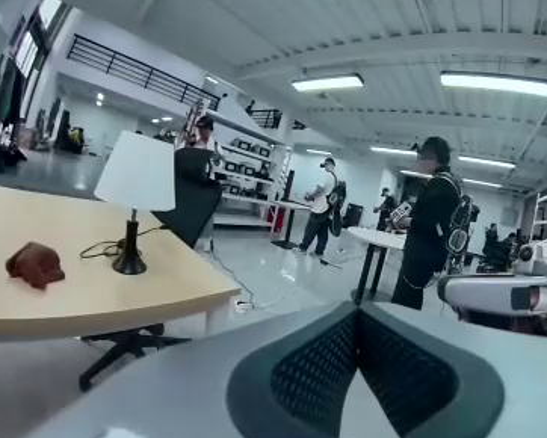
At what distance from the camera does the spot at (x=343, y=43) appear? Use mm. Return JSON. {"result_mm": 2129}
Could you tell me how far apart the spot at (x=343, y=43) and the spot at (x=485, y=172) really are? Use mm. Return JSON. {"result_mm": 3901}
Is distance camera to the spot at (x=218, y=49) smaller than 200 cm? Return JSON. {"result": false}
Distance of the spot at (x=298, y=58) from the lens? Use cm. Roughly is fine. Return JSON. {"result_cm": 270}
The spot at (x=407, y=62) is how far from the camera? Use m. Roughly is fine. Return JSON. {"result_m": 1.98}
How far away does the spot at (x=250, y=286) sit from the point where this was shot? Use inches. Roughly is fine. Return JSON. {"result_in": 95}
